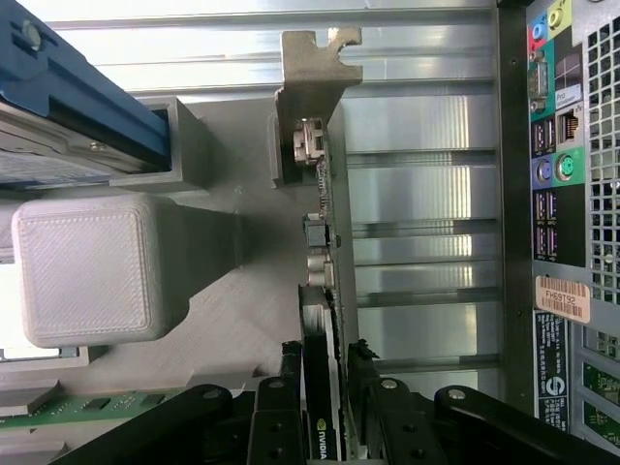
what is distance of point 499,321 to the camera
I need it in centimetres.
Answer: 21 cm
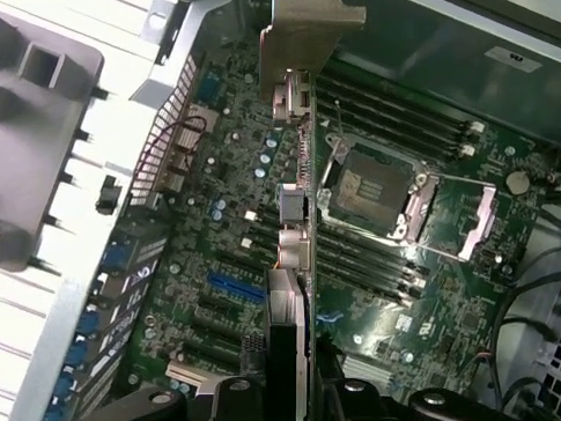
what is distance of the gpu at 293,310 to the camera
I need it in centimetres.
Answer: 14 cm
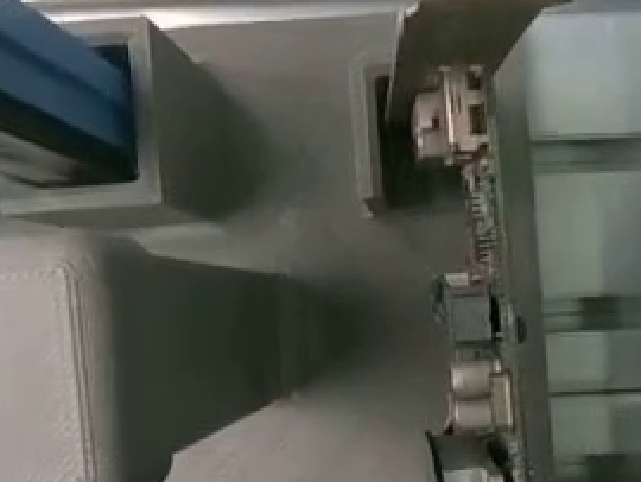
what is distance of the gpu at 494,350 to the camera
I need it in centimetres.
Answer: 15 cm
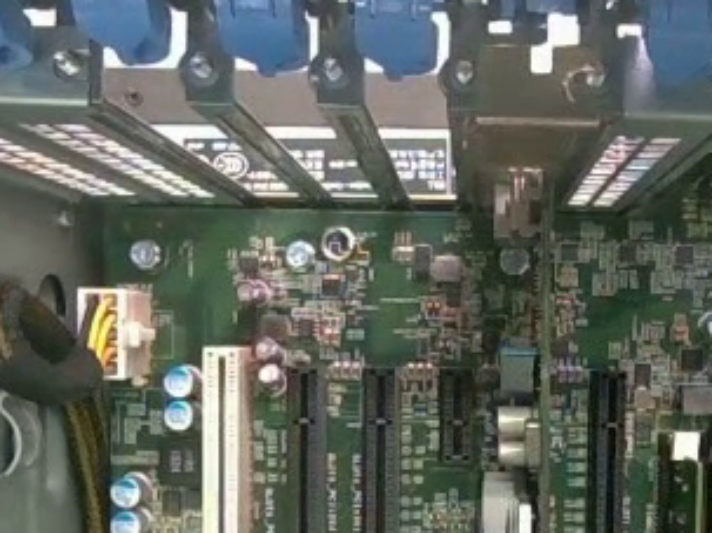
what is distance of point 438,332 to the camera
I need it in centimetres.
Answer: 25 cm
